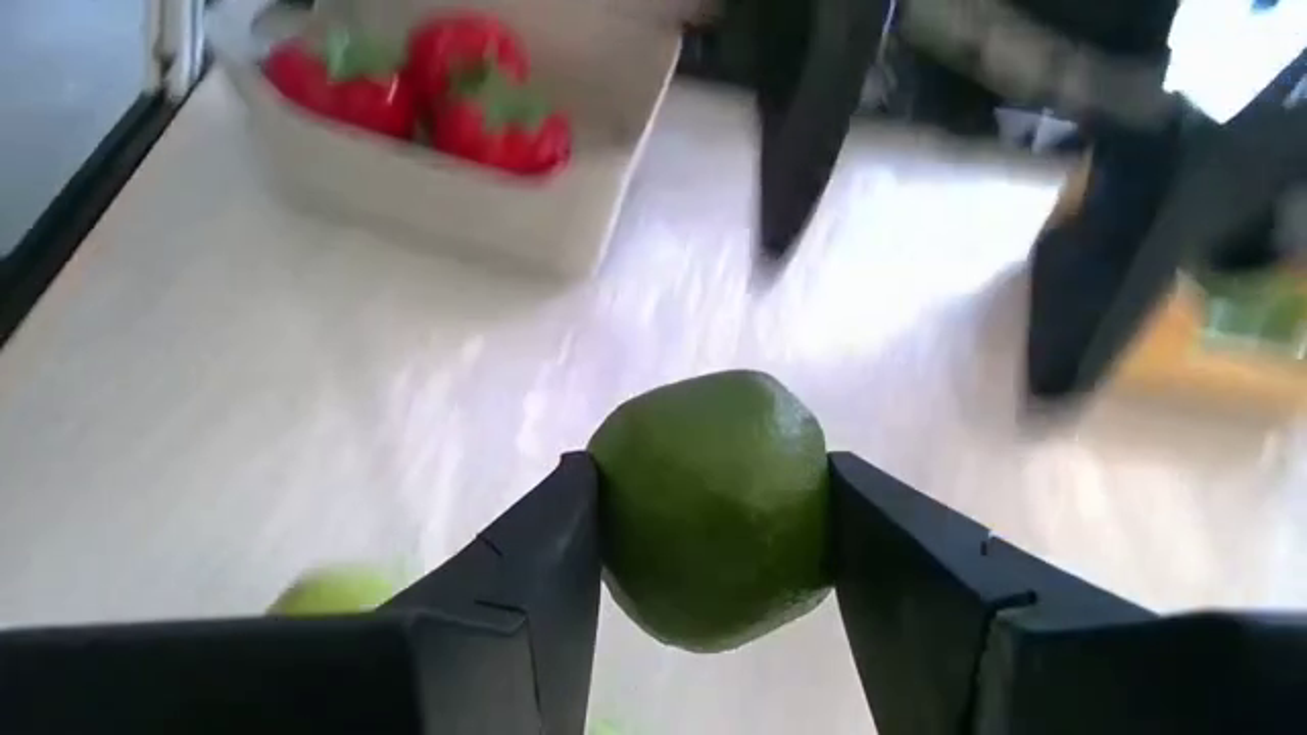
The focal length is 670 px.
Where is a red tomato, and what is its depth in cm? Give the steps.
Position in the image: (464, 37)
Endpoints: (407, 66), (518, 37)
Apparent size = √((518 - 407)² + (66 - 37)²) = 115 px
True size ≈ 6.1 cm
Distance from the camera = focal length · true size / apparent size = 670 · 6.1 / 115 = 35.5 cm
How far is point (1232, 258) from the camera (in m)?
0.17
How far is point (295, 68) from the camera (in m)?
0.31
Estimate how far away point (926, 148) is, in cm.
52.7
